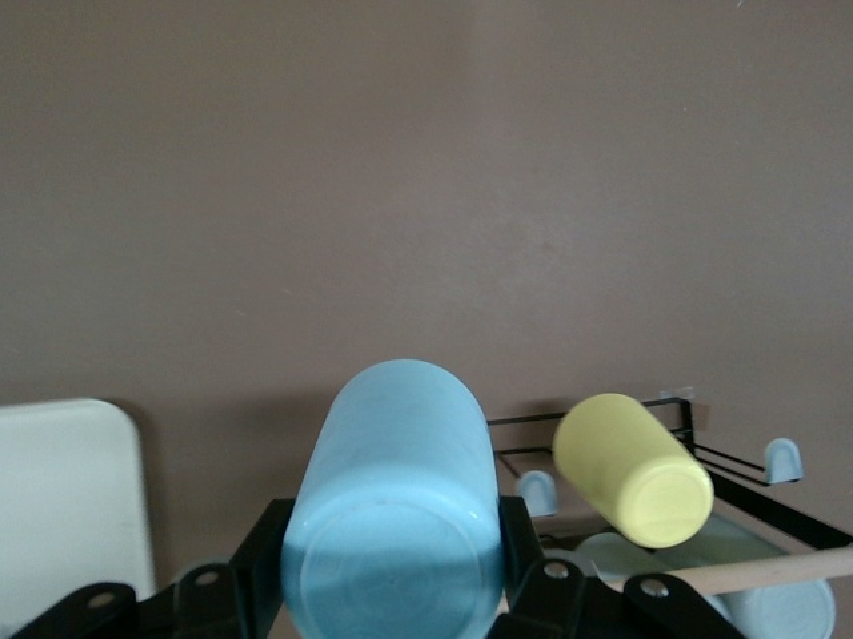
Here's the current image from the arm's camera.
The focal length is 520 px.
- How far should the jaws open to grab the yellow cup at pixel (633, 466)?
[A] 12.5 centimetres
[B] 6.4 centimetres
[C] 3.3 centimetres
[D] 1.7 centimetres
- B
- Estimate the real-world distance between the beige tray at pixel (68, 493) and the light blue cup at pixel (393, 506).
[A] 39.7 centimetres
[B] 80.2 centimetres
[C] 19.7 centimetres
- A
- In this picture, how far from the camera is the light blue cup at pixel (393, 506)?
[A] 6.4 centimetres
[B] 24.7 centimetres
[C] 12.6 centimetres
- C
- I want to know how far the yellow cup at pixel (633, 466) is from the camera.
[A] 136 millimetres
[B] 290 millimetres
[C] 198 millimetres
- B
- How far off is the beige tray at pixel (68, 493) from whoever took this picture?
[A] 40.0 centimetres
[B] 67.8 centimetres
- A
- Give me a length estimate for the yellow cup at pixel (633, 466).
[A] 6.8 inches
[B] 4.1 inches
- B
